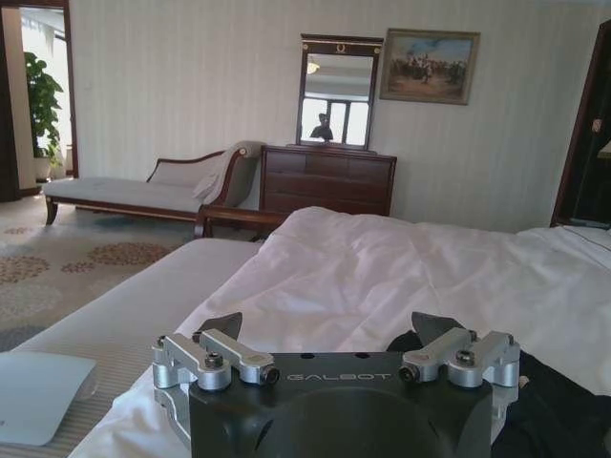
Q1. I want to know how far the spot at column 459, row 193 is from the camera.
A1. 3.542 metres

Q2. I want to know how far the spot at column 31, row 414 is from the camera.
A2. 0.593 metres

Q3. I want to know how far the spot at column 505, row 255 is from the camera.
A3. 1.279 metres

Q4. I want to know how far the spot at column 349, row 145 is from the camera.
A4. 3.533 metres

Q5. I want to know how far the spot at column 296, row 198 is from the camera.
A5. 3.270 metres

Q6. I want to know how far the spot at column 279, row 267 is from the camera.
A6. 0.914 metres

